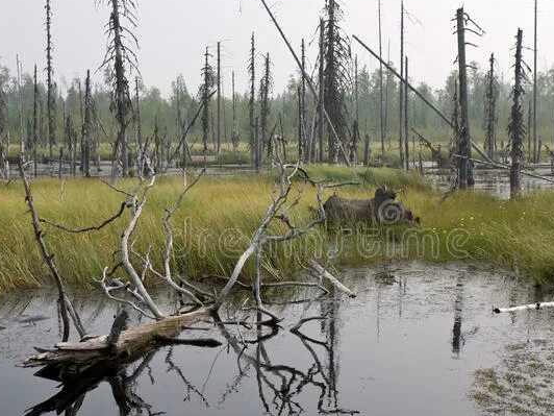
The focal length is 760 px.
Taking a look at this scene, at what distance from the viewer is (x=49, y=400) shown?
5.78m

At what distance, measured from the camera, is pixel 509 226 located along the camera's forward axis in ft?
38.4

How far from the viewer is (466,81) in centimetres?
2010

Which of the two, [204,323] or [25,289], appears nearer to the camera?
[204,323]

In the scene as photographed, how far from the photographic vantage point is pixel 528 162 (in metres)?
46.4

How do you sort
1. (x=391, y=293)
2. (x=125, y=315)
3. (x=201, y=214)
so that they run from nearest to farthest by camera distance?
(x=125, y=315) → (x=391, y=293) → (x=201, y=214)

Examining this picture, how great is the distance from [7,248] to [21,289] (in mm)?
858

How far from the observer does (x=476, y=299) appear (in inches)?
341

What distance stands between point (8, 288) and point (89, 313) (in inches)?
61.0

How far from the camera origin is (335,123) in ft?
103

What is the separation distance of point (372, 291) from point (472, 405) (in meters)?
3.91

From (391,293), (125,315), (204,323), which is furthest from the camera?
(391,293)

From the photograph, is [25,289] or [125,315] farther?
[25,289]

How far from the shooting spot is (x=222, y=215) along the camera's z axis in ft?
37.1

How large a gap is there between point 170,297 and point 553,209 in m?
6.87

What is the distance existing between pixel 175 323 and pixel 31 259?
11.4 feet

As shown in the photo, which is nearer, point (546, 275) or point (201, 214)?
point (546, 275)

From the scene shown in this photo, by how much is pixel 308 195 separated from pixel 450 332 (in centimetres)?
728

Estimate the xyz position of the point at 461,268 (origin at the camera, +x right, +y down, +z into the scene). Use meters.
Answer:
(2.61, 0.85, 10.59)

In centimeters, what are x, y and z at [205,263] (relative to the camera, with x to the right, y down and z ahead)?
(-93, 72, 1002)

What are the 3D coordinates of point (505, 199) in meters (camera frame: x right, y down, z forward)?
(5.12, -0.19, 16.77)

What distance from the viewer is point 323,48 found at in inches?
1205

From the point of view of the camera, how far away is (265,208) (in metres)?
11.6
